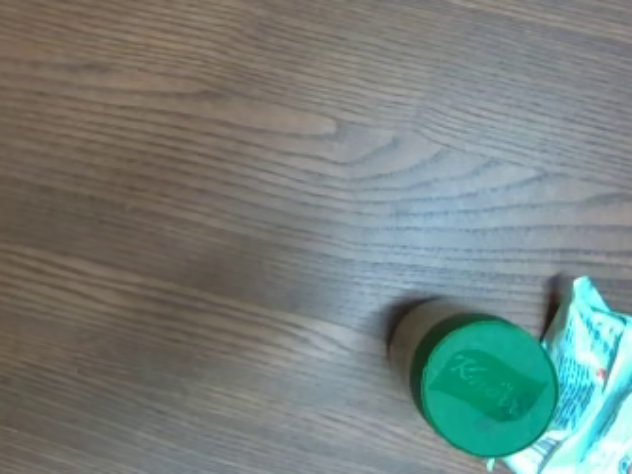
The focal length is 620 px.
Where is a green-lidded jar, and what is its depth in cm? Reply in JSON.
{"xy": [474, 369], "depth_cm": 29.3}
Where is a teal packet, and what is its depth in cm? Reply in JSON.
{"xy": [617, 355], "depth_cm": 33.6}
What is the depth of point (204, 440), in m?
0.377
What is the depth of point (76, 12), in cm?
39.2
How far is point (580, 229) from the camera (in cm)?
37.5
